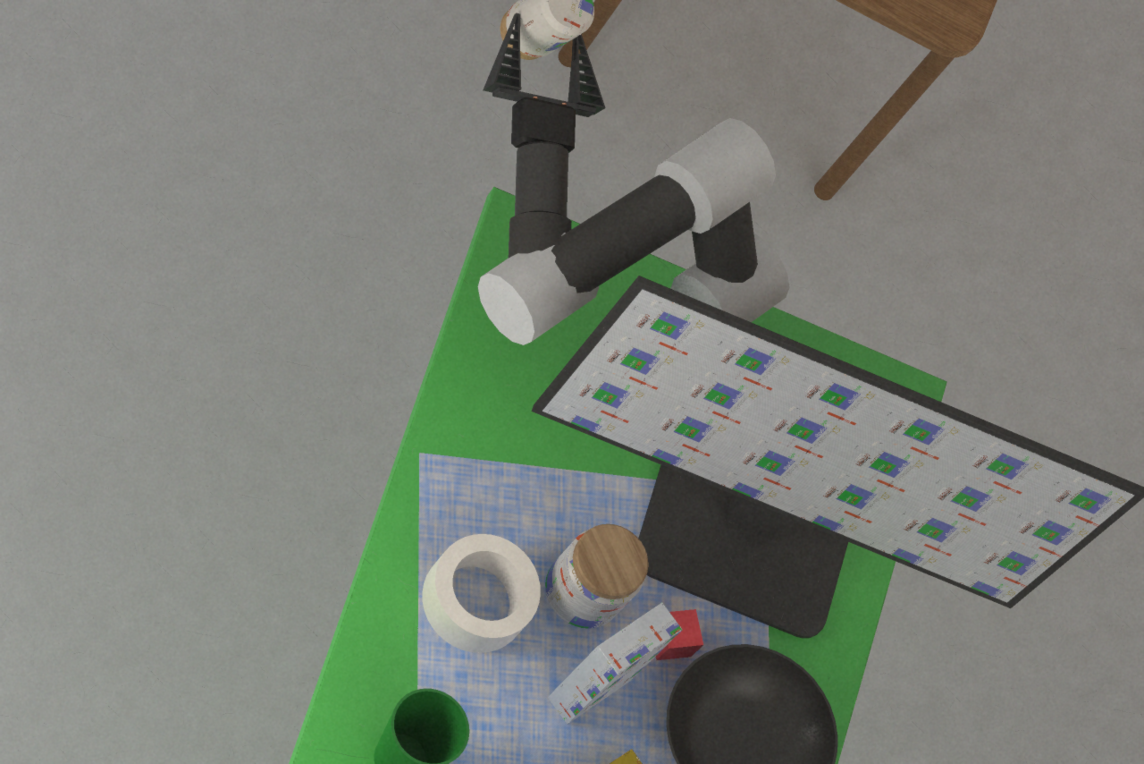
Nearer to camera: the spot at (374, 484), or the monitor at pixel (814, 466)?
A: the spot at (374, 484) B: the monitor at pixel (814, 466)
B
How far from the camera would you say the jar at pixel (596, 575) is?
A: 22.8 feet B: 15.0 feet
B
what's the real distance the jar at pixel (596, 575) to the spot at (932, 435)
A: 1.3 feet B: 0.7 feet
A
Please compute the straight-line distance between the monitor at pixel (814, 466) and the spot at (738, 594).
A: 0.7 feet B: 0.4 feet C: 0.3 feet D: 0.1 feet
A
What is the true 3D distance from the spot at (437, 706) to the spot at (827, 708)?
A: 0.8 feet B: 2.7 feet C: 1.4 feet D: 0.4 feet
C
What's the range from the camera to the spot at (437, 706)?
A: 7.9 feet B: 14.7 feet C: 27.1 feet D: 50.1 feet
B
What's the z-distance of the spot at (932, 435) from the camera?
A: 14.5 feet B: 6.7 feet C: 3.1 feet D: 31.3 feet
A
